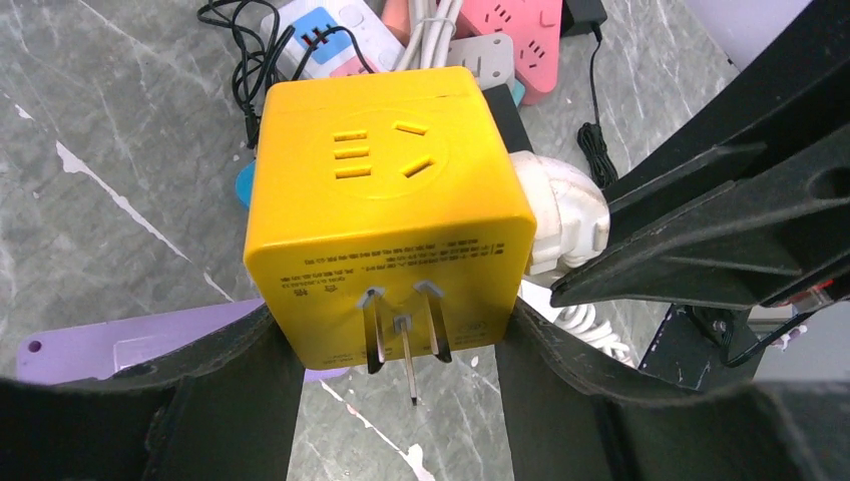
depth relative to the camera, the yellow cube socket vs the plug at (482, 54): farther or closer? Closer.
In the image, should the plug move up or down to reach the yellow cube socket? Down.
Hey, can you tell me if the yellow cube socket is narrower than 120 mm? Yep.
